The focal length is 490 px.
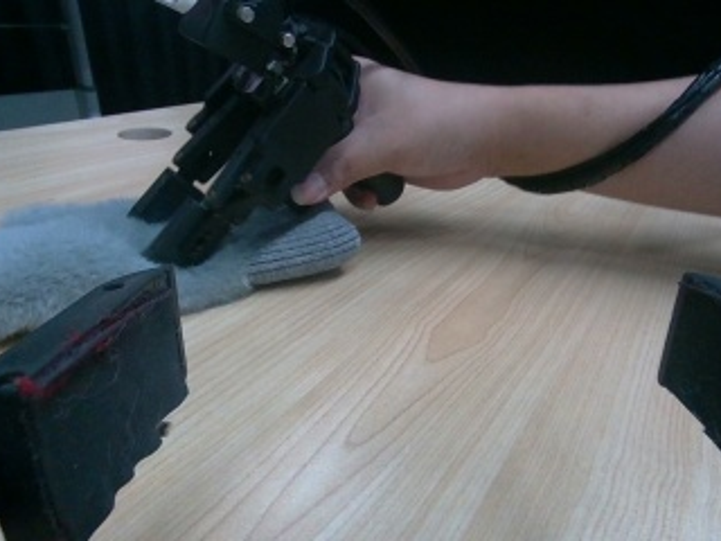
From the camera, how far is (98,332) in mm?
69

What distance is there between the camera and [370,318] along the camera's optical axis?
23.8cm

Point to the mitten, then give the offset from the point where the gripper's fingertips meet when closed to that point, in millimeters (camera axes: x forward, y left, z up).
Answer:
[34, 264], offset (94, 150, 9)

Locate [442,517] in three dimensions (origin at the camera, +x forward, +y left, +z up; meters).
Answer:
(0.147, -0.025, -0.075)

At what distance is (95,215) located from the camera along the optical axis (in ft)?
0.823

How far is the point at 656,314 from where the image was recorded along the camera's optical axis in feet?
0.839

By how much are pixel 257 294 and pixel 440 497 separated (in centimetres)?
13.8

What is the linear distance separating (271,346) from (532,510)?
121mm

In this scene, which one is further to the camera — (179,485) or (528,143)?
(528,143)

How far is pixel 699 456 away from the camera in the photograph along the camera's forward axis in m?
0.171

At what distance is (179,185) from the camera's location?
26.6 centimetres

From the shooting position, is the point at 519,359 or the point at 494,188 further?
the point at 494,188

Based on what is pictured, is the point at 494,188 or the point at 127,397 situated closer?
the point at 127,397

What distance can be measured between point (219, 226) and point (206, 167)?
0.190 ft

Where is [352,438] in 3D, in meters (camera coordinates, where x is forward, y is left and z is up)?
(0.172, 0.003, -0.059)

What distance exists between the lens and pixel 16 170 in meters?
0.384

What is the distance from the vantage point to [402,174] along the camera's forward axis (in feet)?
0.900

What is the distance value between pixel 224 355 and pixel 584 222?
11.21 inches
